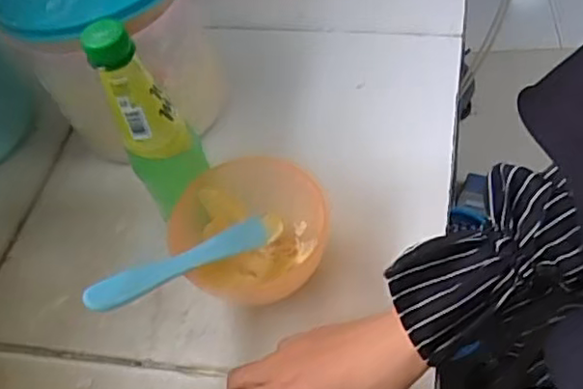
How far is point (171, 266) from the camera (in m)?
0.475
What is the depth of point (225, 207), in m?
0.490
